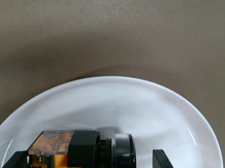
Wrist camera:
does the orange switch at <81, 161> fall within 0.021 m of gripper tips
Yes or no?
no
